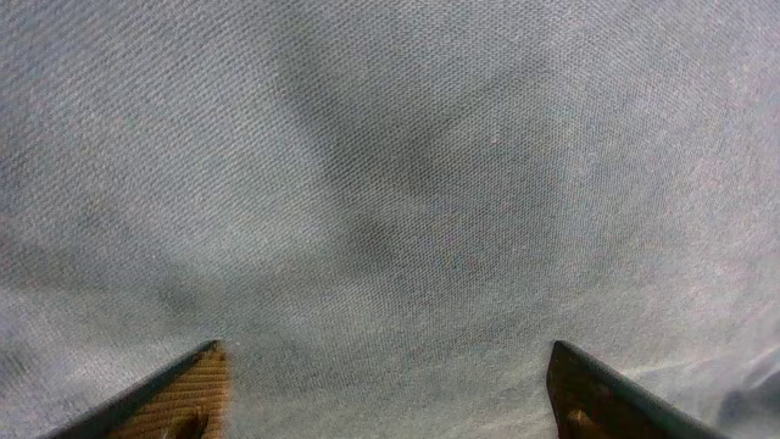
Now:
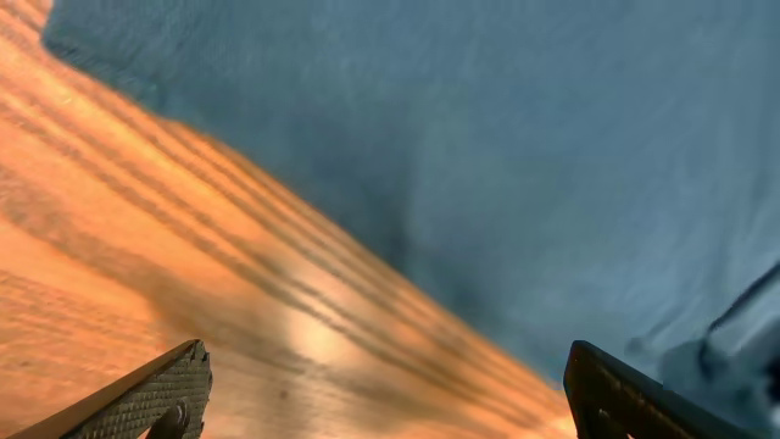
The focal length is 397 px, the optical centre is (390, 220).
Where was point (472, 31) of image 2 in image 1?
[276, 275]
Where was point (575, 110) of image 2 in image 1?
[484, 264]
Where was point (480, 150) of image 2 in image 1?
[371, 358]
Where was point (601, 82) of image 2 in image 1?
[506, 221]
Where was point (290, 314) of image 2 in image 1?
out of view
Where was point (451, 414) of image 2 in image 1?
out of view
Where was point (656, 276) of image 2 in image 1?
[719, 336]
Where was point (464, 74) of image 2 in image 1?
[297, 313]
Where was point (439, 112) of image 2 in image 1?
[290, 356]
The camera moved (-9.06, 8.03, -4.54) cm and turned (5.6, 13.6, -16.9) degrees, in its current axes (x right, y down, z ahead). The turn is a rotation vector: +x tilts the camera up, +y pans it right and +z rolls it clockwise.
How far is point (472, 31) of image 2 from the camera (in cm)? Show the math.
In image 1: (276, 275)
Lens distortion: small
Without the rotation = (276, 275) rotated by (-5.6, -13.6, 16.9) degrees = (144, 268)
Shift in x = 144 − 472 = -328 px
Pixels from centre = 144 − 390 = -246 px
Depth = (focal length × move right − pixels from centre × move ahead) / shift = (397 × (-9.06) − (-246) × (-4.54)) / (-328) = (-3596.82 − 1116.84) / (-328) = -4713.66 / (-328) = 14.4 cm
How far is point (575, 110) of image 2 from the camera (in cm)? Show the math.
In image 1: (484, 264)
Lens distortion: small
Without the rotation = (484, 264) rotated by (-5.6, -13.6, 16.9) degrees = (368, 314)
Shift in x = 368 − 575 = -207 px
Pixels from centre = 368 − 390 = -22 px
Depth = (focal length × move right − pixels from centre × move ahead) / shift = (397 × (-9.06) − (-22) × (-4.54)) / (-207) = (-3596.82 − 99.88) / (-207) = -3696.7 / (-207) = 17.9 cm
